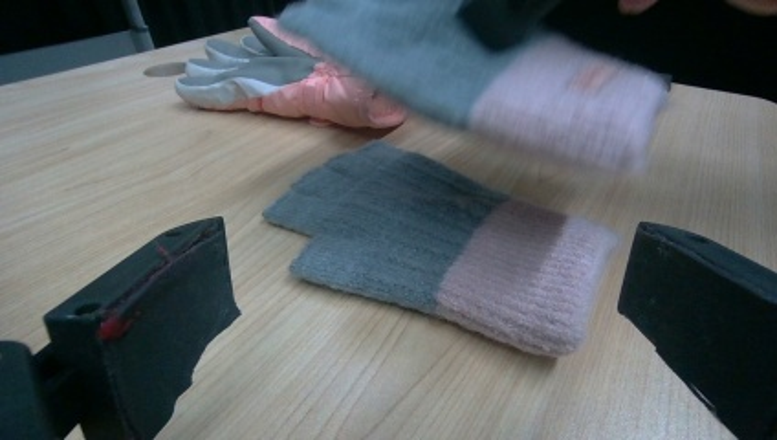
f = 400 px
what depth is the glove located at (427,244) at
1: 27.6 inches 2: 6.9 inches 3: 13.8 inches
2: 6.9 inches
How long would the glove located at (427,244) be if I held it up to a ruler?
1: 29.3 inches 2: 6.1 inches 3: 13.3 inches
2: 6.1 inches
